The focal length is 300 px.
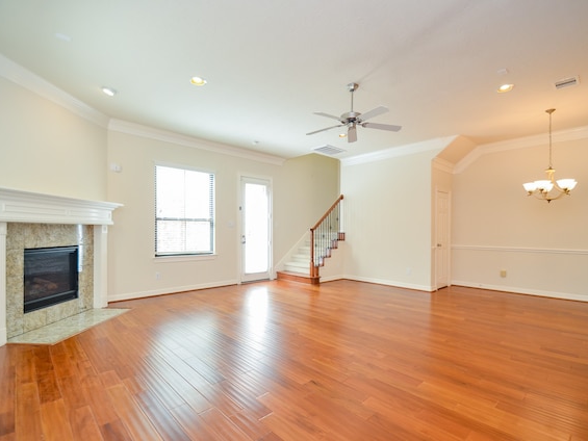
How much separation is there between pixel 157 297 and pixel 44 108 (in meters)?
3.18

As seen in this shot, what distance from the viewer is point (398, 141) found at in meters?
5.86

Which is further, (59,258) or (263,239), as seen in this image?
(263,239)

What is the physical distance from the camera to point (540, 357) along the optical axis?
280cm

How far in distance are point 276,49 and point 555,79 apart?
10.4 ft

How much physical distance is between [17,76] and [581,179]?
827 cm

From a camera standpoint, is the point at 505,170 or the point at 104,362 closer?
the point at 104,362

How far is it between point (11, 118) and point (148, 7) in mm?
2281

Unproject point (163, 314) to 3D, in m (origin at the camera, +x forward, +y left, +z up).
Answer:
(4.28, 1.83, -1.33)

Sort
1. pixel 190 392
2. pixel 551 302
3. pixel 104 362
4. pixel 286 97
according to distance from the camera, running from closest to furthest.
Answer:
1. pixel 190 392
2. pixel 104 362
3. pixel 286 97
4. pixel 551 302

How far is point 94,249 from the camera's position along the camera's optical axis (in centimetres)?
464

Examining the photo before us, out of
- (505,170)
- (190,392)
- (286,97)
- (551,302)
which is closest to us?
(190,392)

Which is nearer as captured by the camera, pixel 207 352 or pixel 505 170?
pixel 207 352

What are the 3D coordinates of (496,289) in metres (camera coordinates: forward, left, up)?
(5.88, -4.13, -1.41)

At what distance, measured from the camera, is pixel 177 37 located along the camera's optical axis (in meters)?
2.75

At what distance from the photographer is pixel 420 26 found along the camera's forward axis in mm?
2475

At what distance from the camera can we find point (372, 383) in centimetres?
238

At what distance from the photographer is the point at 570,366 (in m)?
2.61

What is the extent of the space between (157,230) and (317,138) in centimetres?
340

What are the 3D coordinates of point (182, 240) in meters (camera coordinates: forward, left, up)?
(5.75, 2.11, -0.39)

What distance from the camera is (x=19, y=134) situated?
11.4 ft

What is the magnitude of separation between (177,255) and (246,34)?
13.6 ft

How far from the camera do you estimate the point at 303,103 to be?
407 cm
